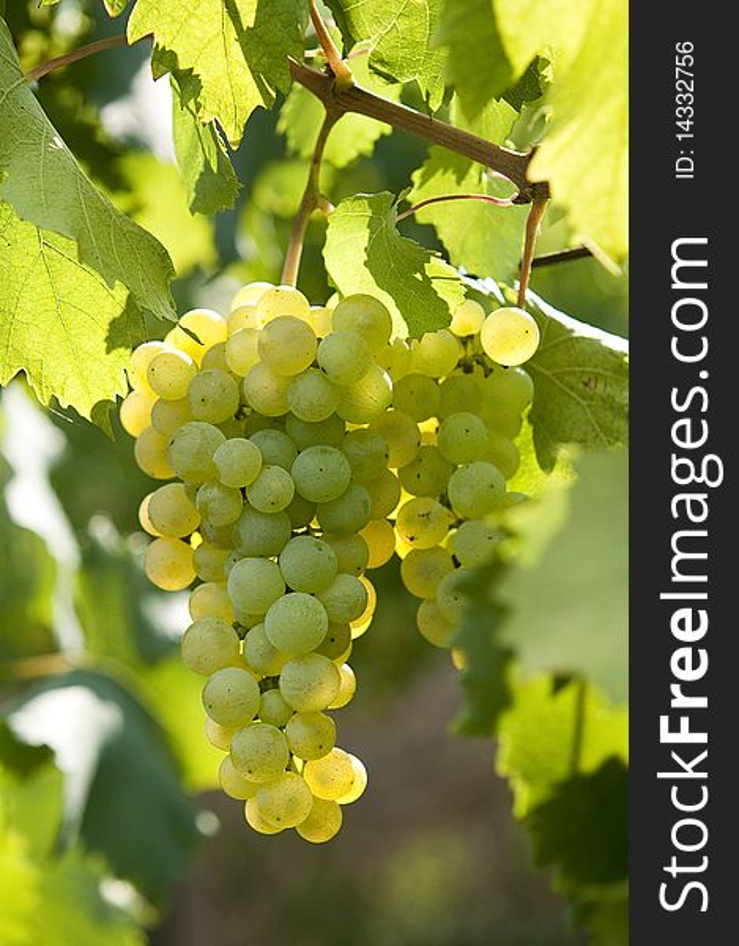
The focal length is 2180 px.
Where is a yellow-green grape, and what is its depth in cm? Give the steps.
Location: (309, 683)
Edge pixels: (281, 692), (339, 674)
Size in pixels = sqrt((339 - 281)^2 + (692 - 674)^2) = 61 px
Actual size ≈ 1.6 cm
Distance = focal length * actual size / size in pixels = 2180 * 1.6 / 61 = 57.2 cm
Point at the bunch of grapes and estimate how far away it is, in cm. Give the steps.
Location: (315, 511)
Edge pixels: (249, 823), (367, 298)
Size in pixels = sqrt((367 - 249)^2 + (823 - 298)^2) = 538 px
Actual size ≈ 14.7 cm
Distance = focal length * actual size / size in pixels = 2180 * 14.7 / 538 = 59.6 cm
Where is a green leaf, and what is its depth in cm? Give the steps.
Location: (574, 577)
Edge pixels: (564, 672), (583, 454)
Size in pixels = sqrt((583 - 564)^2 + (672 - 454)^2) = 219 px
Actual size ≈ 4.6 cm
Distance = focal length * actual size / size in pixels = 2180 * 4.6 / 219 = 45.8 cm
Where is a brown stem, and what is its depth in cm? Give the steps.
Location: (308, 204)
Edge pixels: (285, 284), (331, 109)
Size in pixels = sqrt((331 - 285)^2 + (284 - 109)^2) = 181 px
Actual size ≈ 5.5 cm
Distance = focal length * actual size / size in pixels = 2180 * 5.5 / 181 = 66.2 cm
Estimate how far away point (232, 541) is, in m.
0.599
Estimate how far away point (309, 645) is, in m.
0.564
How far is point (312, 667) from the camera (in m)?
0.565
